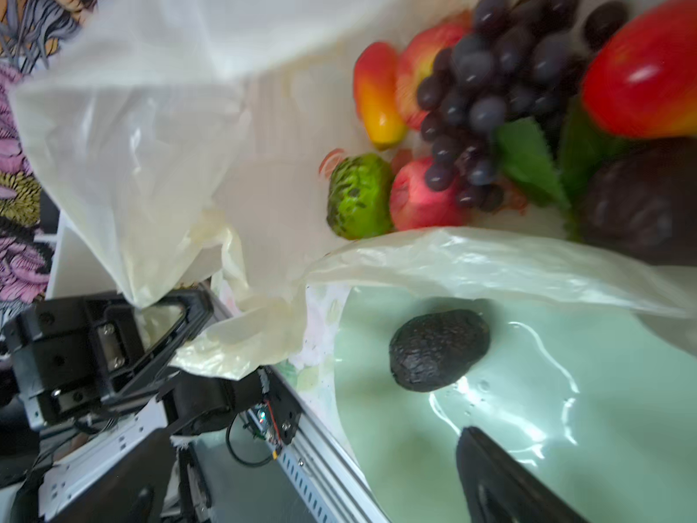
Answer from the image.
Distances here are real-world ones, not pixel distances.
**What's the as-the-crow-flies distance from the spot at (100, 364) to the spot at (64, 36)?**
Approximately 50.0 cm

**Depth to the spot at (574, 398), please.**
Approximately 21.2 cm

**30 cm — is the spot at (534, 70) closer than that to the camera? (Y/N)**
Y

